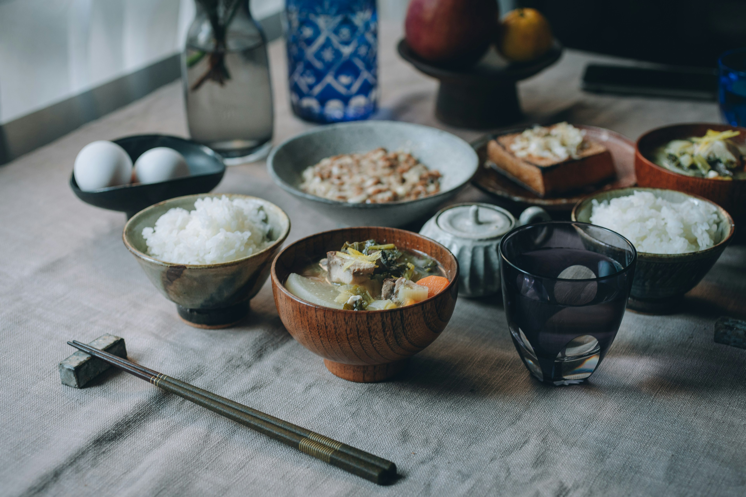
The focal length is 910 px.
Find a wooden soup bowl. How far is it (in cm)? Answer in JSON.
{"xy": [363, 329], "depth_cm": 55.7}
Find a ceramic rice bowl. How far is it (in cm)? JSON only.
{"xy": [206, 280], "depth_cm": 62.8}
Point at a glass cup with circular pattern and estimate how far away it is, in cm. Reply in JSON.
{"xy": [564, 296], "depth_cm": 57.3}
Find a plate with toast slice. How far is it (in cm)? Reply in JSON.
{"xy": [553, 163], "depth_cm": 80.1}
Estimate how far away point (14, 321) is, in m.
0.675
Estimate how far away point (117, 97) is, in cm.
107.2
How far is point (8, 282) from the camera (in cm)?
72.1
